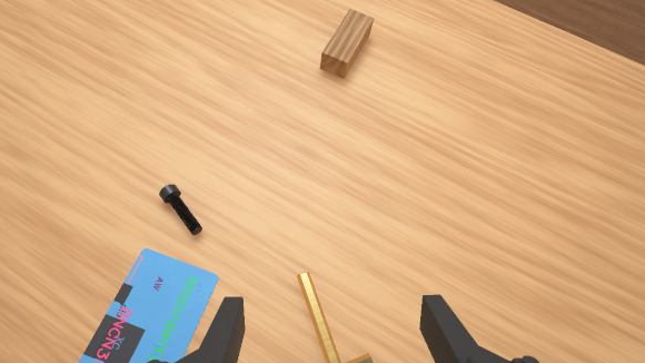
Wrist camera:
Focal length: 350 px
What distance separates the block at (346, 43) from the camera?
Answer: Roughly 29.1cm from the viewpoint.
How far into the scene is the card at (147, 320), counting from the camera?
Answer: It's about 20.7cm away.
From this vantage point, how far off is the bolt at (180, 207)?
Answer: Its depth is about 22.9cm.
